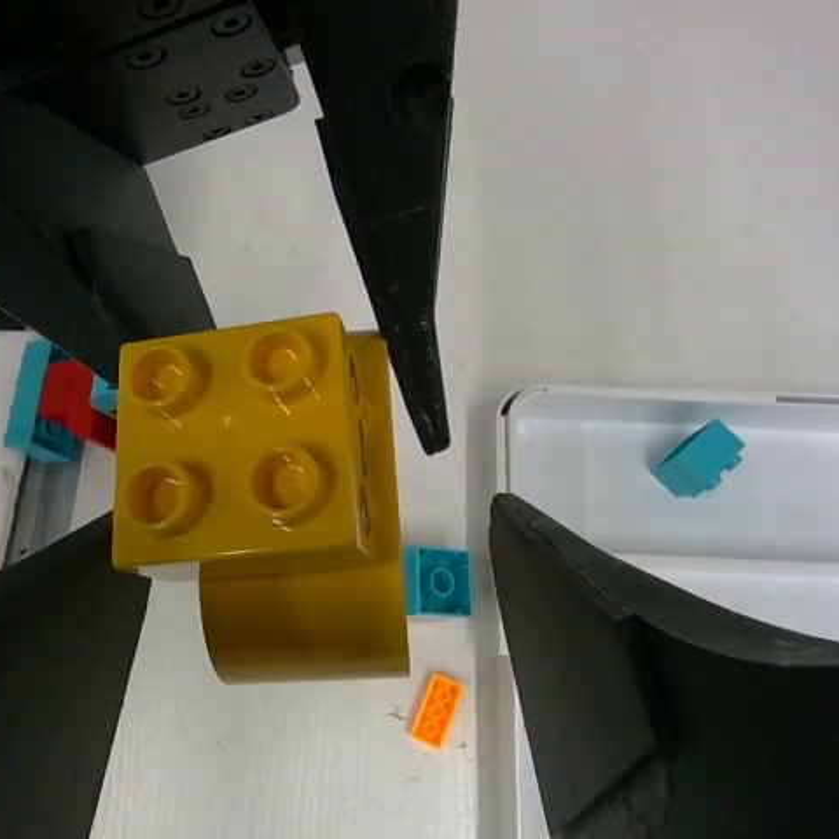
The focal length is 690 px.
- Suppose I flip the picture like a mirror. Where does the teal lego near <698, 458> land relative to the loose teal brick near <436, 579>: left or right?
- Left.
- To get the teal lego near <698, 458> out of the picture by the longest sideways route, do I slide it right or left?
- Left.
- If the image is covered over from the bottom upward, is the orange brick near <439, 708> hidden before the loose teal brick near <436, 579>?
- Yes.
